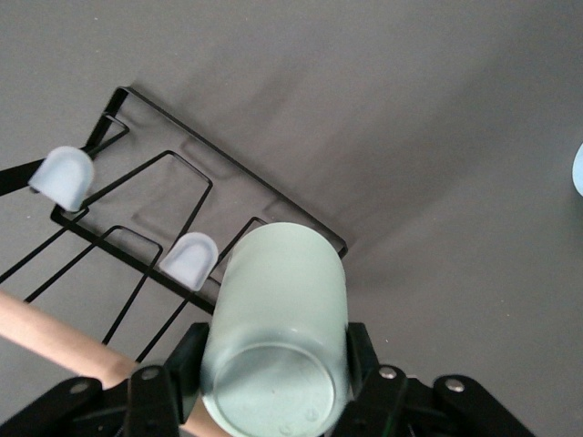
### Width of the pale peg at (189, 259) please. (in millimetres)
19 mm

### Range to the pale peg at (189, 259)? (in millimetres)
150 mm

